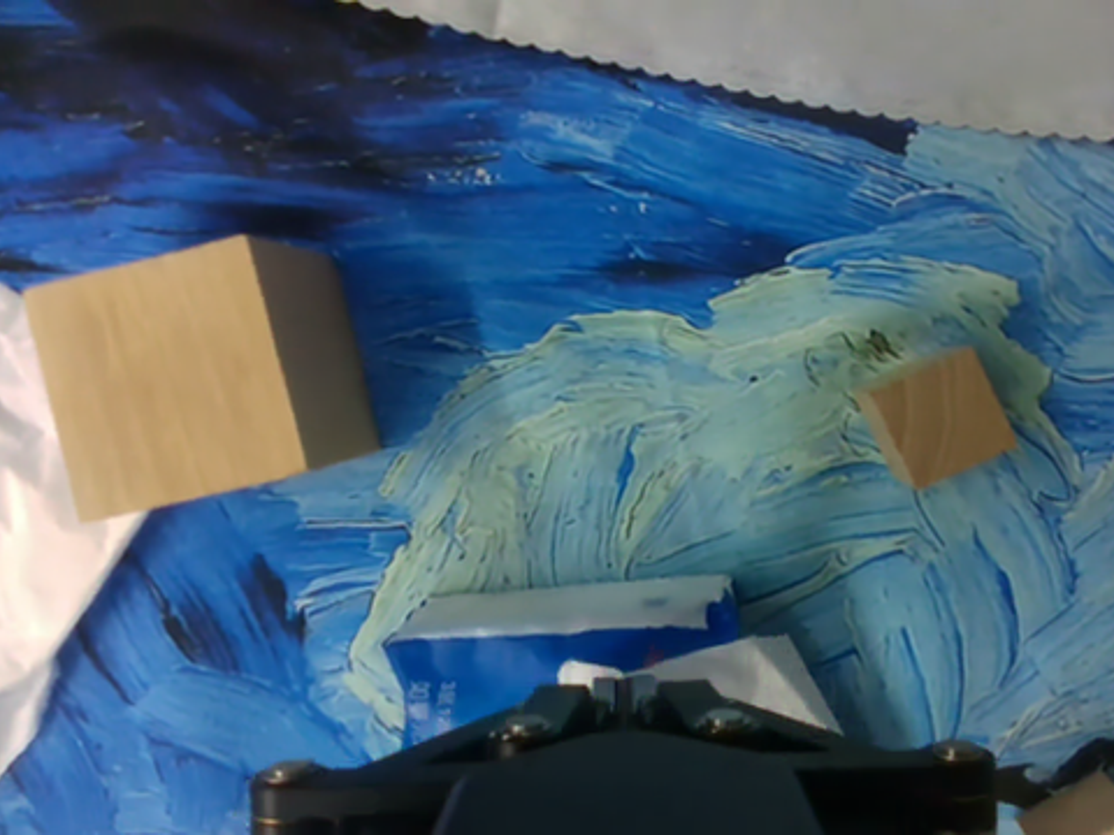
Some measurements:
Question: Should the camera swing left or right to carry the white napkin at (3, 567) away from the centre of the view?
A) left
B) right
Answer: B

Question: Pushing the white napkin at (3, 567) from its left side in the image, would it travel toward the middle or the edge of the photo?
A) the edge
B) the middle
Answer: B

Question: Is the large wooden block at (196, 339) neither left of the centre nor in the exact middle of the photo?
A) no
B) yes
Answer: A

